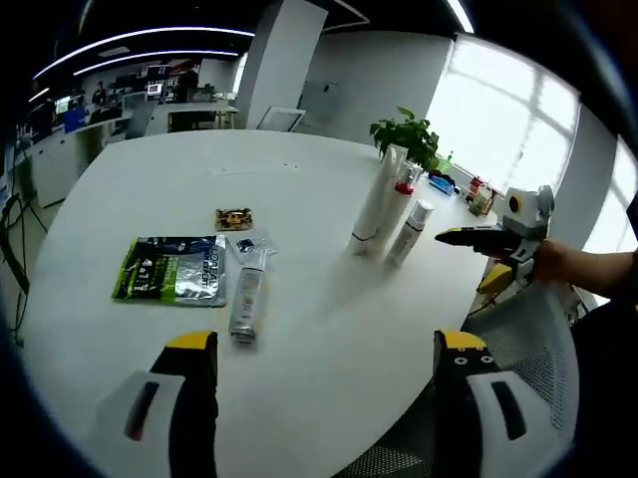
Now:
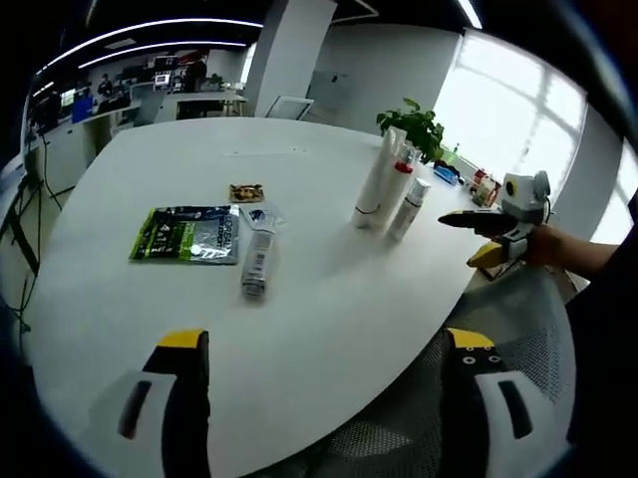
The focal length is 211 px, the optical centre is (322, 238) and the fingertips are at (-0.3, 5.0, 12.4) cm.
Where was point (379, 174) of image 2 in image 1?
[378, 196]
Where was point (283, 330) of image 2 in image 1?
[279, 378]
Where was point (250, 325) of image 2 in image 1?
[244, 372]
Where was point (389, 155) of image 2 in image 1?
[389, 175]
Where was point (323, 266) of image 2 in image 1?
[319, 302]
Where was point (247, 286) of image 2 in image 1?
[236, 335]
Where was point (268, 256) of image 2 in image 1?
[256, 299]
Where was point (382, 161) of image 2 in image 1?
[381, 182]
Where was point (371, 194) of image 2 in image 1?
[369, 219]
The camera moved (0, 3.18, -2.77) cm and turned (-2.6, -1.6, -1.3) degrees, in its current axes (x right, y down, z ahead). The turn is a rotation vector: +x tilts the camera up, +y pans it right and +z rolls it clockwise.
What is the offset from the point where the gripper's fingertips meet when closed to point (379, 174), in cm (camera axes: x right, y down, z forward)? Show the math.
Same point in image 1: (378, 196)
Lens distortion: too large to triangulate
Depth by eye ≈ 31.3 cm
Right of the camera ≈ 8.9 cm
Down from the camera ≈ -10.1 cm
From the fingertips = (right, down, depth) - fingertips = (8.9, -10.1, 31.3) - (-0.3, 5.0, 12.4) = (9.2, -15.1, 18.9) cm
Is that point where the fingertips would close? no
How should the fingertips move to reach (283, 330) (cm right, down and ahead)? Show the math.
Same point in image 1: (279, 378)
Lens distortion: too large to triangulate
Depth by eye ≈ 19.9 cm
Right of the camera ≈ -4.0 cm
Down from the camera ≈ 9.4 cm
From the fingertips = (right, down, depth) - fingertips = (-4.0, 9.4, 19.9) - (-0.3, 5.0, 12.4) = (-3.7, 4.4, 7.5) cm
Is that point where the fingertips would close? no
